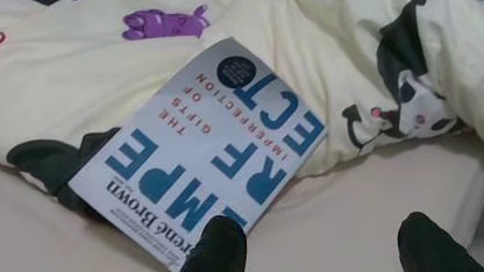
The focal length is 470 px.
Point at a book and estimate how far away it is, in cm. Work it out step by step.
Location: (216, 150)
Endpoints: (129, 237), (280, 78)
Size in pixels = √((280 − 129)² + (237 − 78)²) = 219 px
True size ≈ 18.5 cm
Depth = focal length × true size ÷ size in pixels = 470 × 18.5 ÷ 219 = 39.7 cm
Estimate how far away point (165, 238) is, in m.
0.39
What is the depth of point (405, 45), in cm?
45.4
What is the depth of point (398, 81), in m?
0.45
